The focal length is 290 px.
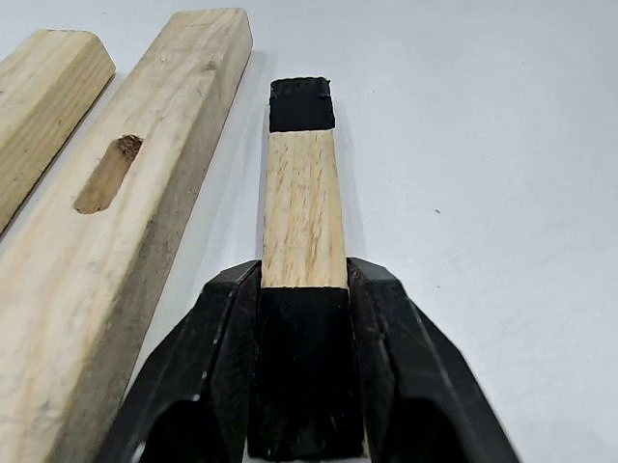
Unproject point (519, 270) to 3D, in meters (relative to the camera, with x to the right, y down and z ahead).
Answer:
(0.067, 0.006, 0.092)

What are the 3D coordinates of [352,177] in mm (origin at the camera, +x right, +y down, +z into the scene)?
(18, -28, 112)

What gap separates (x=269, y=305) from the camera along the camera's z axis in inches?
3.33

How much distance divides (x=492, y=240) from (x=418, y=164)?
1.51 inches

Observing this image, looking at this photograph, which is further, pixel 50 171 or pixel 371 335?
pixel 50 171

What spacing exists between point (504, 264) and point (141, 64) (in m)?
0.154

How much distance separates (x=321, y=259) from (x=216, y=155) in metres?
0.066

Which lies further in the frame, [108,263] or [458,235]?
[458,235]

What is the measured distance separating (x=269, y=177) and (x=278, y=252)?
3.0 cm

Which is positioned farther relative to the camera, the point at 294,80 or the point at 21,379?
the point at 294,80

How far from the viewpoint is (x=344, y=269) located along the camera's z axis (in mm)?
89

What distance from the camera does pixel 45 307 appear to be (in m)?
0.068

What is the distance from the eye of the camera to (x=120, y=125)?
10.0cm

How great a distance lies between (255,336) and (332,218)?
44 millimetres

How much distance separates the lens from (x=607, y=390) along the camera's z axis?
0.253 ft

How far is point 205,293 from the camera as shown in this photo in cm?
7.3

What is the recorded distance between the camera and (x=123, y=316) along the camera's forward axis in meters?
0.072

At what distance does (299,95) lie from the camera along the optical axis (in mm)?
123

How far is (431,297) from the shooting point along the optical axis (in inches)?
3.54

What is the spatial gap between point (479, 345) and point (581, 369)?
2.7cm

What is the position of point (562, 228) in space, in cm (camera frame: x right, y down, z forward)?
(8.7, -0.8, 9.9)

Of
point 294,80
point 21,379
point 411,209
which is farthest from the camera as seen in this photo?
point 294,80

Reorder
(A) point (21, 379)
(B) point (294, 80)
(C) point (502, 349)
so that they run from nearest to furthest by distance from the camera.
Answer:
1. (A) point (21, 379)
2. (C) point (502, 349)
3. (B) point (294, 80)
